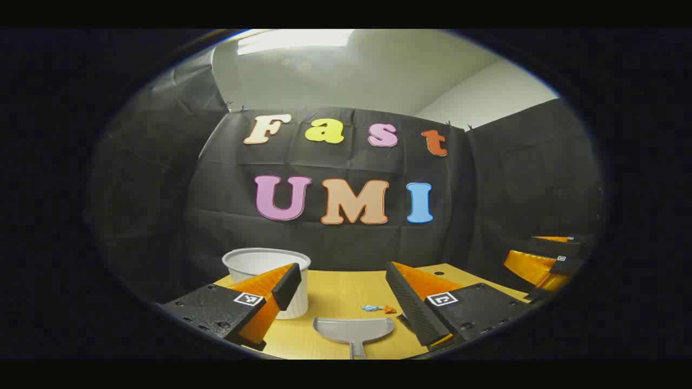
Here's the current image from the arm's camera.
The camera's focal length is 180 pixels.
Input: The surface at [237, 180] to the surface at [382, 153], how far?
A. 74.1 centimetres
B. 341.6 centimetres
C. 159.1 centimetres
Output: A
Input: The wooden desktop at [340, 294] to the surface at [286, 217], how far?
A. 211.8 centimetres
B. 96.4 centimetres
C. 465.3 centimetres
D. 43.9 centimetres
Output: D
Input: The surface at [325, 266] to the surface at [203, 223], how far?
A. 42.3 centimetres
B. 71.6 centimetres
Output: B
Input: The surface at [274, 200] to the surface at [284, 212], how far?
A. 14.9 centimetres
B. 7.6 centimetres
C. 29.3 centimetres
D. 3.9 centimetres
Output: B
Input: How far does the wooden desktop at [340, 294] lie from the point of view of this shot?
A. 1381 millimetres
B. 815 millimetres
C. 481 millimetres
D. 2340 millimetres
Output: C
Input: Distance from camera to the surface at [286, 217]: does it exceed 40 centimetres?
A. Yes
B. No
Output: A
